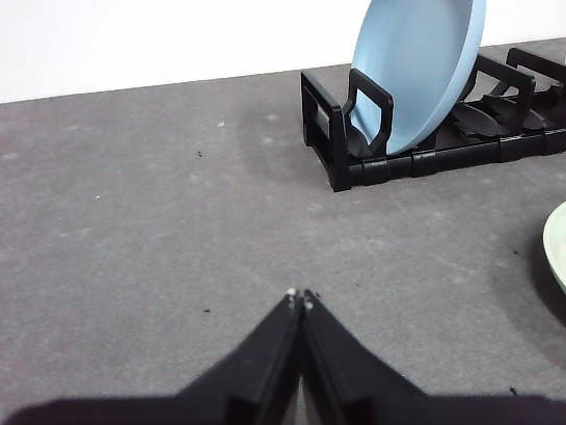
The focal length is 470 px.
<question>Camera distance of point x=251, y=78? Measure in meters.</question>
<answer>0.745 meters</answer>
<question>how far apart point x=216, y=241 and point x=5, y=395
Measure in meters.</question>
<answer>0.167 meters</answer>
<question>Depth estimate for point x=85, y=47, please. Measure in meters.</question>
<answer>0.703 meters</answer>
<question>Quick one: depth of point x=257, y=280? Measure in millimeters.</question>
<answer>332 millimeters</answer>
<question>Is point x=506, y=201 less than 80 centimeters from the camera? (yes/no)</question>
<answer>yes</answer>
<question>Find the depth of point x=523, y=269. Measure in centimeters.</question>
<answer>32.0 centimeters</answer>
